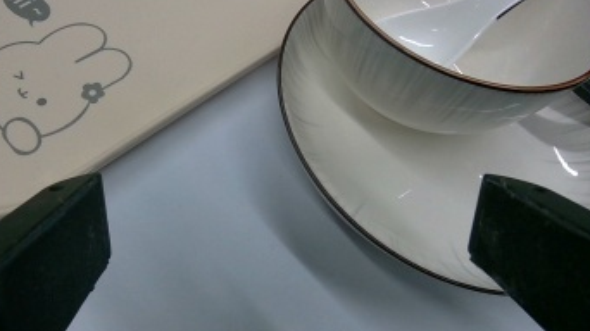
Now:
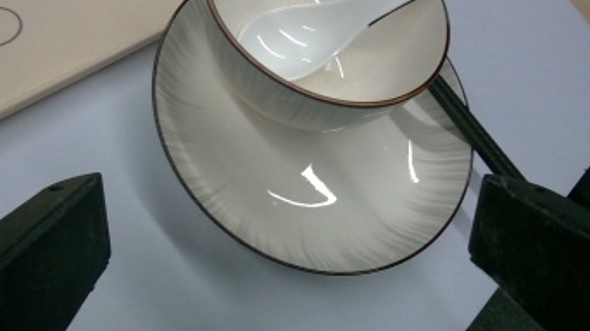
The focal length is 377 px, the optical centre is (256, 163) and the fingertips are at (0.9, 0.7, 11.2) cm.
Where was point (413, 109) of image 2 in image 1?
[547, 114]
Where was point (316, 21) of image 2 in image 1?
[433, 23]
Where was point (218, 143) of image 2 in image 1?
[343, 161]
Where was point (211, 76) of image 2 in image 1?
[322, 93]
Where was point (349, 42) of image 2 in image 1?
[475, 39]
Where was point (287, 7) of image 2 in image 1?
[400, 14]
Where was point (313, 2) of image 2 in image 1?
[425, 7]
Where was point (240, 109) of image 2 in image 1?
[361, 125]
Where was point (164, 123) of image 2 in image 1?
[295, 137]
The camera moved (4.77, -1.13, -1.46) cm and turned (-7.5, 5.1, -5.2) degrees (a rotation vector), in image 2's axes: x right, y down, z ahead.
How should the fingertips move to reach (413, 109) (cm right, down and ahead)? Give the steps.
Match in image 1: (547, 114)
Lens distortion: small
With the camera's turn undone = (547, 114) rotated by (7.5, -5.1, 5.2) degrees = (507, 92)
Parallax in x = 507 − 413 = 94 px
Pixels from centre = 507 − 256 = 251 px
Depth = (focal length × move right − pixels from centre × move ahead) / parallax = (377 × 4.77 − 251 × (-1.46)) / 94 = (1798.29 − (-366.46)) / 94 = 2164.75 / 94 = 23.0 cm
Right of the camera = (x − centre x) × depth / focal length = (413 − 256) × 23.0 / 377 = 9.6 cm
Down from the camera = (y − centre y) × depth / focal length = (109 − 163) × 23.0 / 377 = -3.3 cm
From the fingertips = (right, down, depth) − fingertips = (9.6, -3.3, 23.0) − (0.9, 0.7, 11.2) = (8.7, -4.0, 11.8) cm
Would closing now pinch that exact spot? no
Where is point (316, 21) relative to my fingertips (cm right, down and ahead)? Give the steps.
Match in image 1: (433, 23)
Lens distortion: small
With the camera's turn undone = (433, 23) rotated by (7.5, -5.1, 5.2) degrees = (416, -14)
Parallax in x = 416 − 316 = 100 px
Pixels from centre = 416 − 256 = 160 px
Depth = (focal length × move right − pixels from centre × move ahead) / parallax = (377 × 4.77 − 160 × (-1.46)) / 100 = (1798.29 − (-233.6)) / 100 = 2031.89 / 100 = 20.3 cm
Right of the camera = (x − centre x) × depth / focal length = (316 − 256) × 20.3 / 377 = 3.2 cm
Down from the camera = (y − centre y) × depth / focal length = (21 − 163) × 20.3 / 377 = -7.6 cm
From the fingertips = (right, down, depth) − fingertips = (3.2, -7.6, 20.3) − (0.9, 0.7, 11.2) = (2.3, -8.3, 9.1) cm
Would closing now pinch that exact spot? no
